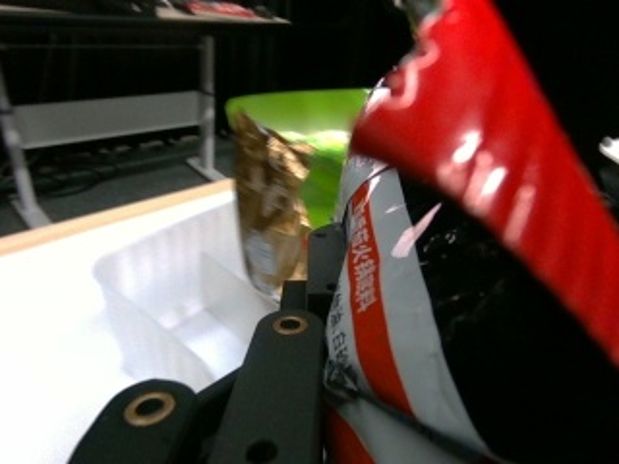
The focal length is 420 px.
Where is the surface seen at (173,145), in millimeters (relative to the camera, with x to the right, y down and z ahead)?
(-707, -448, 2219)

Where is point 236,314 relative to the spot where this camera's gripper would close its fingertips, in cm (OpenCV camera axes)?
(-7.2, 5.8, 22.3)

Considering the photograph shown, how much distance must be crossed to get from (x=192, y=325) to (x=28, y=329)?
0.122 m

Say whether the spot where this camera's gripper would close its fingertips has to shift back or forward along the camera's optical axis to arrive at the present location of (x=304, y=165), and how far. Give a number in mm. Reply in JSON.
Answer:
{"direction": "forward", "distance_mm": 133}

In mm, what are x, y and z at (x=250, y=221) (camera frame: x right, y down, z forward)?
(-38, -7, 278)

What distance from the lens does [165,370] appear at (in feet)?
0.866

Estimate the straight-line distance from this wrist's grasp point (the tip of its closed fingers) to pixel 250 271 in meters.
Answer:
0.183

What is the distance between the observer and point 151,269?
12.39 inches

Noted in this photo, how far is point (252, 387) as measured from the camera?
66 mm

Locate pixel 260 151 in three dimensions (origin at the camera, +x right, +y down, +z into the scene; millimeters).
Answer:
(-31, -50, 265)

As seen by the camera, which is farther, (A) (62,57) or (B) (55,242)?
(A) (62,57)

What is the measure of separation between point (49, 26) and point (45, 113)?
2.199 feet

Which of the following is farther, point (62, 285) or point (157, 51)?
point (157, 51)

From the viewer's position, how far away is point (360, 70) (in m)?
1.572

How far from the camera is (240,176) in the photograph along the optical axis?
11.34 inches

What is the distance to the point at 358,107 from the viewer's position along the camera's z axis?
0.331 meters

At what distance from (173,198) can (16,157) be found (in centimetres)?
122.9

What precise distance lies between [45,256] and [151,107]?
1.518 meters

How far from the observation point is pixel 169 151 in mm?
2162

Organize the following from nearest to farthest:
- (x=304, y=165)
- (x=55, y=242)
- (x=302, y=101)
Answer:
(x=304, y=165) < (x=302, y=101) < (x=55, y=242)

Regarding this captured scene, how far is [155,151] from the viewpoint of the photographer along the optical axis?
214.1 cm

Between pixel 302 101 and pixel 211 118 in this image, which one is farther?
pixel 211 118

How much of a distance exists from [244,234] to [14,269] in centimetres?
24.2

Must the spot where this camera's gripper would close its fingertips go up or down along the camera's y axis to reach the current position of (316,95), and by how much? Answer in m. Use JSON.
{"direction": "up", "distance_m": 0.116}

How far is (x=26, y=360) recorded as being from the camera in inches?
12.20

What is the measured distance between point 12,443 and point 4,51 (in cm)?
162.0

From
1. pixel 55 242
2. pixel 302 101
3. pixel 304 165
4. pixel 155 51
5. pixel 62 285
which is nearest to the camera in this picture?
pixel 304 165
